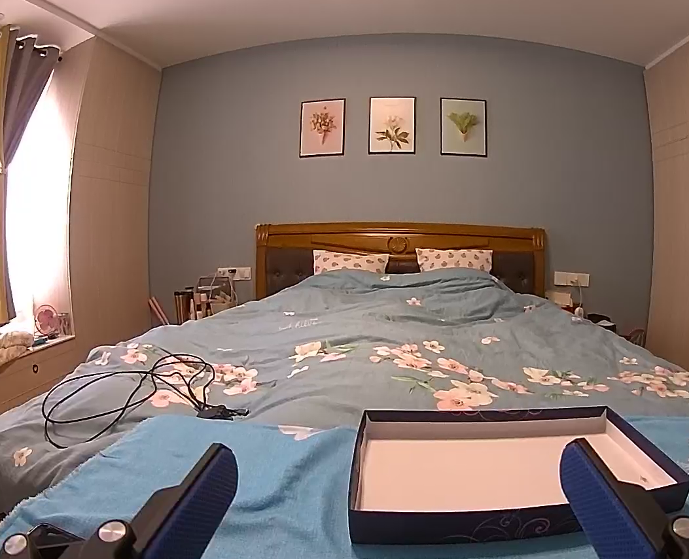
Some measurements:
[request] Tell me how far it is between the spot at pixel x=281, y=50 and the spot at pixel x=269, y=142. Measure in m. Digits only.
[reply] 0.71
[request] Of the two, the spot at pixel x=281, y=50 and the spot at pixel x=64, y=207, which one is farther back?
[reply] spot at pixel x=281, y=50
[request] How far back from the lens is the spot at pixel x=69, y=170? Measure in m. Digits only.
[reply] 1.95
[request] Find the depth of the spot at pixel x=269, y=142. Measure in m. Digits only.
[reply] 2.58
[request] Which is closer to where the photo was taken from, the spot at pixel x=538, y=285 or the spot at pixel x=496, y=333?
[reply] spot at pixel x=496, y=333
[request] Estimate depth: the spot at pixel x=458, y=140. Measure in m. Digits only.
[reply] 2.38
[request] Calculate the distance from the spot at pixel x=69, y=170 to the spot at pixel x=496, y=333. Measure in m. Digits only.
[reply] 2.45
